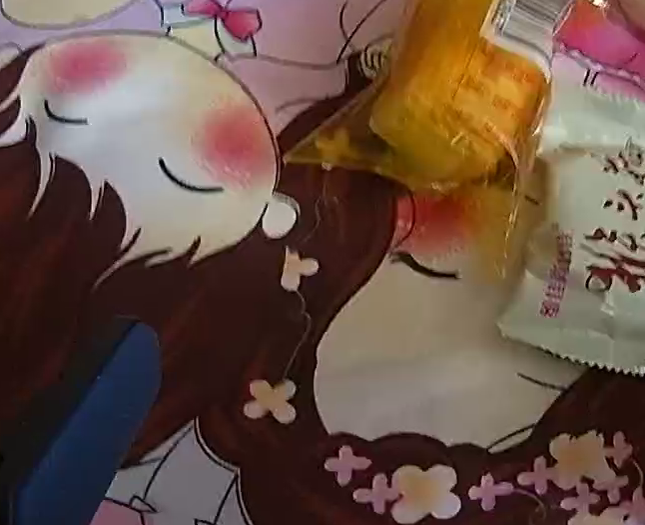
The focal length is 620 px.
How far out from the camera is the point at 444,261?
170mm

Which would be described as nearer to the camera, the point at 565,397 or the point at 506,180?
the point at 565,397

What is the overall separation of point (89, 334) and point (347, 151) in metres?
0.086

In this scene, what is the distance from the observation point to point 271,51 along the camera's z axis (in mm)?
185

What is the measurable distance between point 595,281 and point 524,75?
0.057 meters

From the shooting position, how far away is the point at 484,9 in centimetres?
14.5

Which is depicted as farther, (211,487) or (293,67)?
(293,67)

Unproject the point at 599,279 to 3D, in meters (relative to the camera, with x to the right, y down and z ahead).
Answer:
(0.071, 0.006, 0.147)

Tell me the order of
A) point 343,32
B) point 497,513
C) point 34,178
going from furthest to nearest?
point 343,32 > point 34,178 > point 497,513

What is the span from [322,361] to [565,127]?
3.92 inches

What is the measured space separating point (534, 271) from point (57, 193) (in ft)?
0.444

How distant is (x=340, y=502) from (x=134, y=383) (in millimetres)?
65

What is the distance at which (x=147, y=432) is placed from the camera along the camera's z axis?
0.148 m

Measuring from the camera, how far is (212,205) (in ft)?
0.561

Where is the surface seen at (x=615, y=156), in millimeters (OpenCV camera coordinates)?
(87, -30, 165)

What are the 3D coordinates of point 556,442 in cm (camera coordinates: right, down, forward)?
(6.0, 5.0, 15.0)

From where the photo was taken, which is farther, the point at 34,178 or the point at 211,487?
the point at 34,178

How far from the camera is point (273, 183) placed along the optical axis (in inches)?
6.93

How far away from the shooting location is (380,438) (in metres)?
0.151

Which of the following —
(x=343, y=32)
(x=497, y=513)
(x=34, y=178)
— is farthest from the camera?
(x=343, y=32)

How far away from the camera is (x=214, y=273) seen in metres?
0.165

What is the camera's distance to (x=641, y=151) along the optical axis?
0.166m

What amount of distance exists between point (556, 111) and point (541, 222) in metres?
0.040
